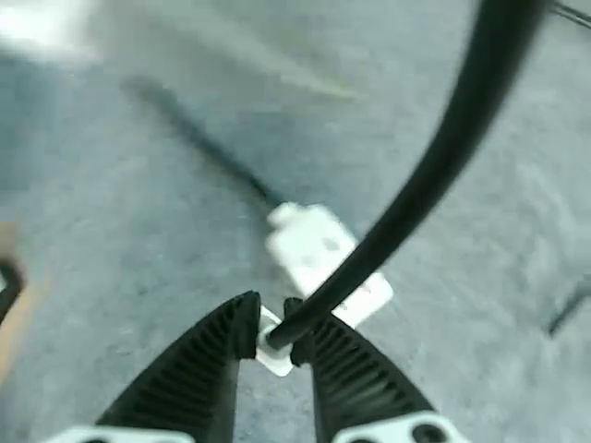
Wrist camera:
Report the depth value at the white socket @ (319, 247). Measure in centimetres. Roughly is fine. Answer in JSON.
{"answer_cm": 17}
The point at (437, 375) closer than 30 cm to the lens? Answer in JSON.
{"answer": true}
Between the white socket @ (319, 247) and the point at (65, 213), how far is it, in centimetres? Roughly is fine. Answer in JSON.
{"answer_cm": 11}
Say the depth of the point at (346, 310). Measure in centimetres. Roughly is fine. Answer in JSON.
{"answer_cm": 17}
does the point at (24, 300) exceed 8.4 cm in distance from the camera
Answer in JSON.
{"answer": true}
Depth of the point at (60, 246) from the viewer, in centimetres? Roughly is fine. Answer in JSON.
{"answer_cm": 17}
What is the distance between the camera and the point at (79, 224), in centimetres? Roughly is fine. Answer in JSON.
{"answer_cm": 17}
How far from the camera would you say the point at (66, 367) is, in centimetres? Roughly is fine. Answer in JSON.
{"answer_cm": 17}
